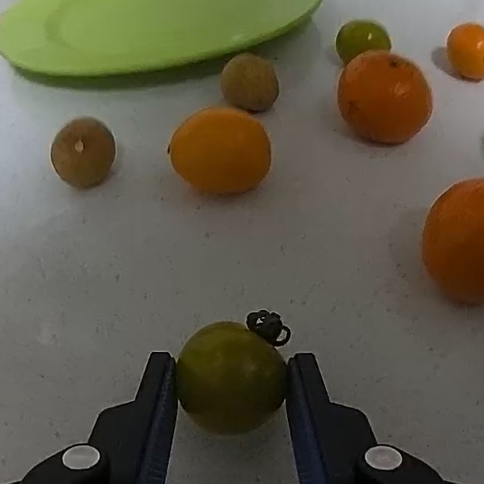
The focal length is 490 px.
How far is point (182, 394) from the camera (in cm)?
11.2
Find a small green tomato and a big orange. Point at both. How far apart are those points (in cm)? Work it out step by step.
Small green tomato: pixel (231, 389), depth ~ 10.7 cm
Big orange: pixel (482, 240), depth ~ 12.8 cm
Offset in the image plane ~ 8.1 cm
Depth offset = 12.8 - 10.7 = 2.1 cm
Total distance = sqrt(offset in the image plane**2 + depth offset**2) = sqrt(8.1**2 + 2.1**2) = 8.4 cm
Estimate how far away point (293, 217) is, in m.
0.18
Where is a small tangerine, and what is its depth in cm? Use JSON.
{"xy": [472, 49], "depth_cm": 22.3}
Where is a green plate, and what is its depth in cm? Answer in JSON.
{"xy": [158, 11], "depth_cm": 29.8}
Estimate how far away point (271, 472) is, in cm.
12.2
